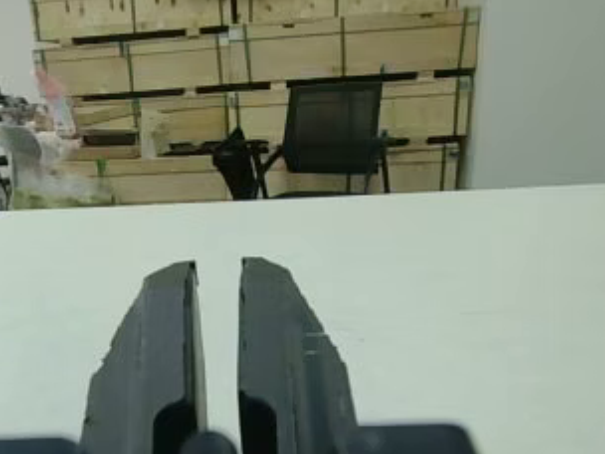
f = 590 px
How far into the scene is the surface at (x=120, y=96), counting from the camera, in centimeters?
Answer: 308.6 cm
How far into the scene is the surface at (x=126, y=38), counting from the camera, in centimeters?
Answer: 303.5 cm
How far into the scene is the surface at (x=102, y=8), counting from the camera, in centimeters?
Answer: 301.1 cm
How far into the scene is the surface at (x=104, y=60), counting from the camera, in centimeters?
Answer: 305.2 cm
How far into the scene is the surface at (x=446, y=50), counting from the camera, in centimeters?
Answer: 272.3 cm
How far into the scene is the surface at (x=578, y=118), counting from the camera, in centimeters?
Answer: 254.6 cm
